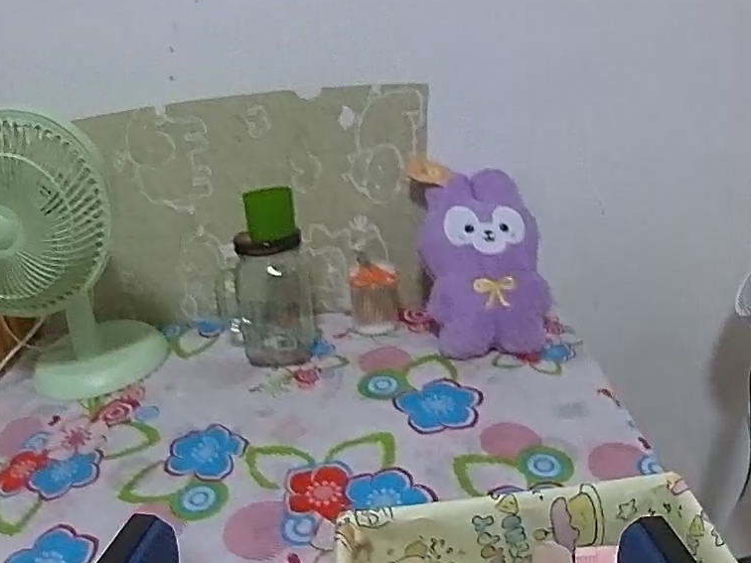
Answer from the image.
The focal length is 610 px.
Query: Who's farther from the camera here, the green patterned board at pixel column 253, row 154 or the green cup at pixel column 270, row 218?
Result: The green patterned board.
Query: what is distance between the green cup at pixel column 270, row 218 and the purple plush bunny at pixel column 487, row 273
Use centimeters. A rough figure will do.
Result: Approx. 23cm.
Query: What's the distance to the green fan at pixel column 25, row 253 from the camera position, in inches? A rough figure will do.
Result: Approx. 19in.
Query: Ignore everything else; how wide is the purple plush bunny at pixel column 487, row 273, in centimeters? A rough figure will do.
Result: Approx. 13cm.
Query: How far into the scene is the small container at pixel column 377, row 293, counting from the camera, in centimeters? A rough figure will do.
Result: Approx. 68cm.
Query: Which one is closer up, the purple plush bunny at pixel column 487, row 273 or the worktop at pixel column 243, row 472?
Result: The worktop.
